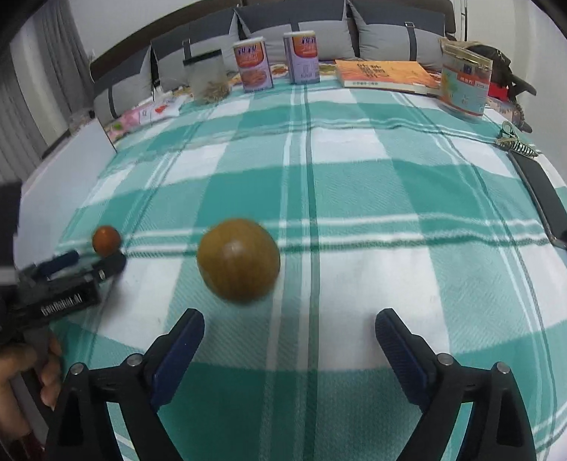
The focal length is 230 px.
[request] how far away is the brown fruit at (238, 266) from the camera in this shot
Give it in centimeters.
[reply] roughly 11.1 centimeters
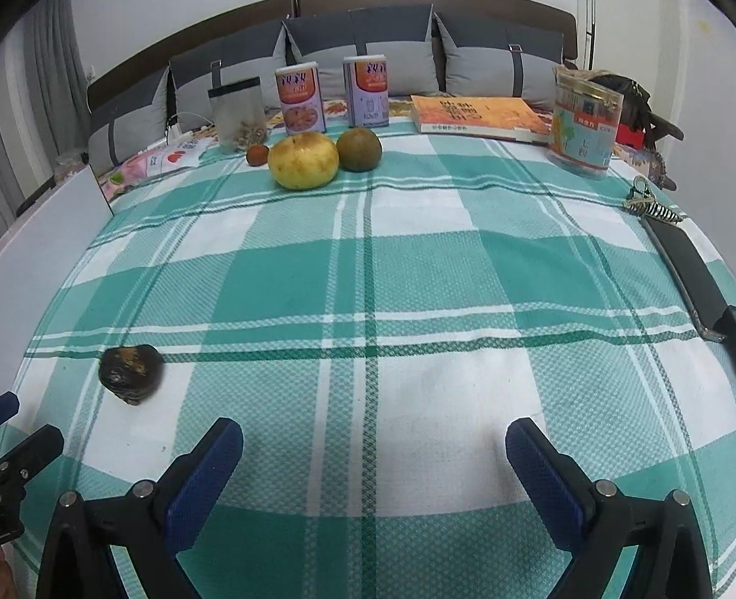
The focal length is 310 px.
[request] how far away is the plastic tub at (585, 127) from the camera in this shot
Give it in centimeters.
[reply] roughly 26.6 centimeters
